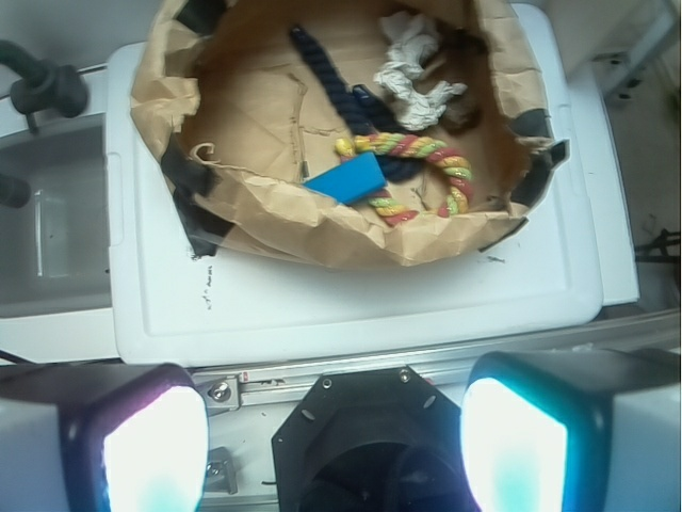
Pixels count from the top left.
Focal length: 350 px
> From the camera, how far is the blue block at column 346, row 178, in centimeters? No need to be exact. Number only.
27
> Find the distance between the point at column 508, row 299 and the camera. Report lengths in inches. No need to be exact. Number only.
11
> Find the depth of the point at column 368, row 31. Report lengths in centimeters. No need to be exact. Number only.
30
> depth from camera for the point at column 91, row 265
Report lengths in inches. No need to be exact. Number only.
12
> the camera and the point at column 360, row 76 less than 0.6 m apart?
yes
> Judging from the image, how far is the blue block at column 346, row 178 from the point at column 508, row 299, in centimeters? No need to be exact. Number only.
17
